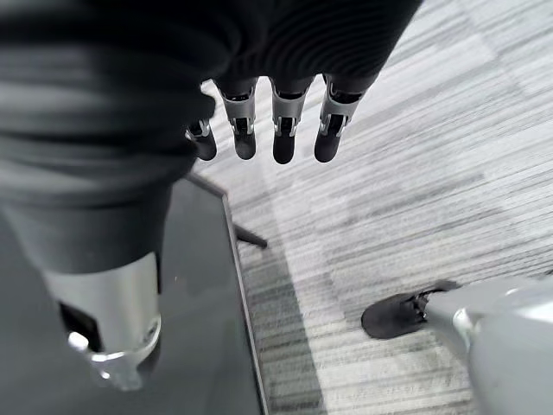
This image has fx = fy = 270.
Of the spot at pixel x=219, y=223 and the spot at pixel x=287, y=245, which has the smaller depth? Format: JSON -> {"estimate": "spot at pixel x=219, y=223"}
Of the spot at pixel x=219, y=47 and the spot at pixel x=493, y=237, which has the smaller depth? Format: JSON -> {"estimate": "spot at pixel x=219, y=47"}
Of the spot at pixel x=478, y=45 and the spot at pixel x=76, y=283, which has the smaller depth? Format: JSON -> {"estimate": "spot at pixel x=76, y=283"}
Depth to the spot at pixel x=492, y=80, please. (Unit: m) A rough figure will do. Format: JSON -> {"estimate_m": 0.53}
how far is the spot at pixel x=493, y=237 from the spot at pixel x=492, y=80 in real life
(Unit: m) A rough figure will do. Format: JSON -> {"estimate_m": 0.31}
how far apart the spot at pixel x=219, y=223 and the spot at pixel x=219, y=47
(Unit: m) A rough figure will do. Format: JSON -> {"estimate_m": 0.35}
